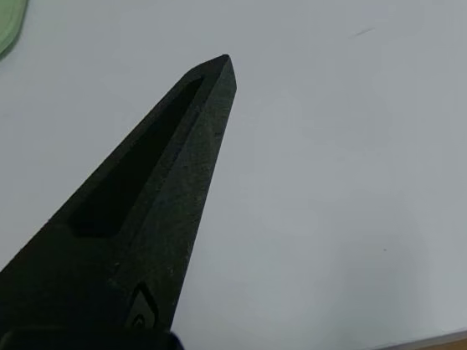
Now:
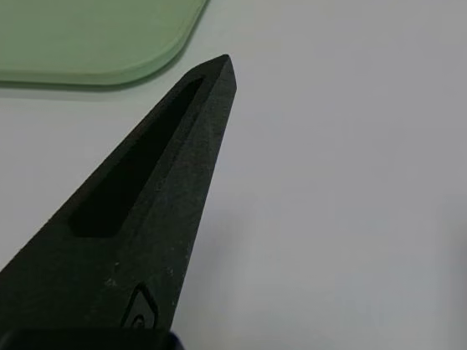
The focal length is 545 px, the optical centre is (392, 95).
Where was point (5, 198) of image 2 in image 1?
out of view
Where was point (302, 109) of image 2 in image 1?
[143, 74]
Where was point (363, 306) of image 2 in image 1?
[213, 219]
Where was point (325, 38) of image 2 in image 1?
[154, 6]
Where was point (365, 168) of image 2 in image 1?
hidden
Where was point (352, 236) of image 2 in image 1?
hidden
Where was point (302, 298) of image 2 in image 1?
hidden
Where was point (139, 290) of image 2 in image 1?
on the gripper
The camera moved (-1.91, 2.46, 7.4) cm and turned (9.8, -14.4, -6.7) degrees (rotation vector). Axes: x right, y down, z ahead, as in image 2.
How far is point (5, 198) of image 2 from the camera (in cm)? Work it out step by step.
In image 1: out of view, so can't triangulate
Estimated depth ~ 21.2 cm
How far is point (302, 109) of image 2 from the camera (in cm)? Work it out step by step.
In image 1: (143, 74)
Lens distortion: small
With the camera's turn undone = (143, 74) rotated by (-9.8, 14.4, 6.7) degrees = (292, 147)
Parallax in y = 147 - 109 = 38 px
Pixels from centre = 147 - 95 = 52 px
Depth = (focal length * move down - pixels from centre * move ahead) / parallax = (545 * 2.46 - 52 * 7.4) / 38 = (1340.7 - 384.8) / 38 = 955.9 / 38 = 25.2 cm
